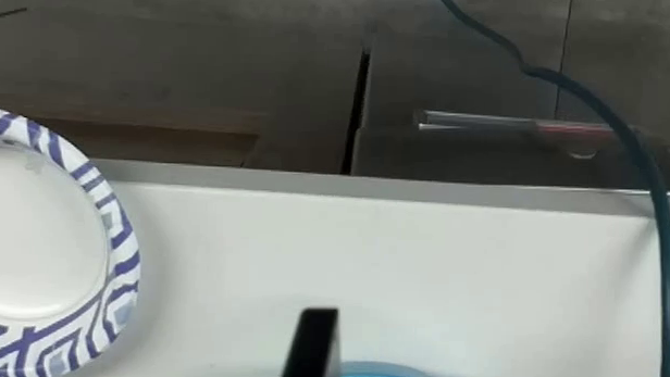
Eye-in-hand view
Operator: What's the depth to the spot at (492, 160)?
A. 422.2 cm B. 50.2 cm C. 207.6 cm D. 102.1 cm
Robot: B
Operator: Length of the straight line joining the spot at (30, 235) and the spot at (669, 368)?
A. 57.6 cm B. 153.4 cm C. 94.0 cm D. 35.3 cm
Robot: D
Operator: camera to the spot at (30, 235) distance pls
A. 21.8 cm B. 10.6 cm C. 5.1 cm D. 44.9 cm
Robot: D
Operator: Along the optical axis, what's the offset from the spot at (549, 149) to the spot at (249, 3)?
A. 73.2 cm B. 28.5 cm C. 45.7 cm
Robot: A
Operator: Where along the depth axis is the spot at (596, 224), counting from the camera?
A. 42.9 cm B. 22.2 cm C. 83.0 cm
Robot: A
